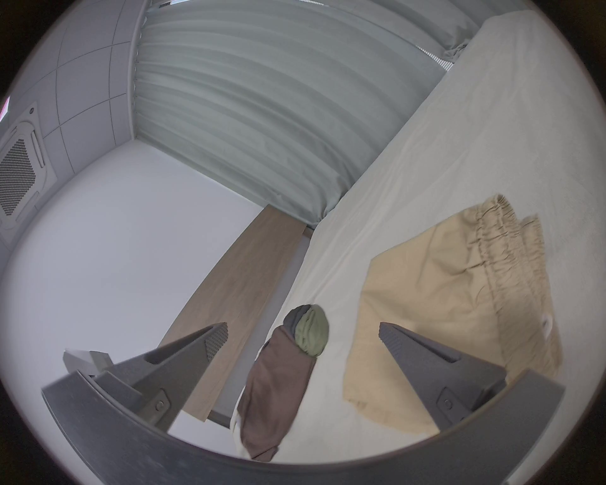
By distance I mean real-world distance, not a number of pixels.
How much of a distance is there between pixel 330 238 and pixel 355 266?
0.392 m

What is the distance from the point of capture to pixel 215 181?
138.8 cm

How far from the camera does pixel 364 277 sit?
14.17 inches

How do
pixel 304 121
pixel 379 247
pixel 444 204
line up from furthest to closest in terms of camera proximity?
pixel 304 121 > pixel 379 247 > pixel 444 204

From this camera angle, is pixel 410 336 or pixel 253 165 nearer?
pixel 410 336

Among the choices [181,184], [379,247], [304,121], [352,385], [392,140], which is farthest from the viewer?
[181,184]

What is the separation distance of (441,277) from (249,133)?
1.322m

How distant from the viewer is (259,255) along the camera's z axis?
1107 mm

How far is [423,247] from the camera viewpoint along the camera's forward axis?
17.7cm

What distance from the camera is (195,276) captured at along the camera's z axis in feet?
2.979

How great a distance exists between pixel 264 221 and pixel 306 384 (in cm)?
114.0

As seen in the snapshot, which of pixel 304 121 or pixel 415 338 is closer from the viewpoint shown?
pixel 415 338

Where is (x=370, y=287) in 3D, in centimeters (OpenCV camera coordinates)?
(11.3, 7.4, 25.3)

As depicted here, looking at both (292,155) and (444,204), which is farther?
(292,155)

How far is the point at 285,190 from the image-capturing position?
50.48 inches

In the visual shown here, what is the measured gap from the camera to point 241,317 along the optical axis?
0.839 m

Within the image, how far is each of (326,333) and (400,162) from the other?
60.3 centimetres

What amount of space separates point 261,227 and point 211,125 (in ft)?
3.069

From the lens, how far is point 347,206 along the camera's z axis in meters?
0.861

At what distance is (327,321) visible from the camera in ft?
1.306

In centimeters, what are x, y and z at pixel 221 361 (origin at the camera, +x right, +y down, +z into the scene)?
(-41.2, 60.1, 66.6)

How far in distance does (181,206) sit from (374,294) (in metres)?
1.448

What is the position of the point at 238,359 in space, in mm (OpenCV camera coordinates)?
(-333, 612, 715)
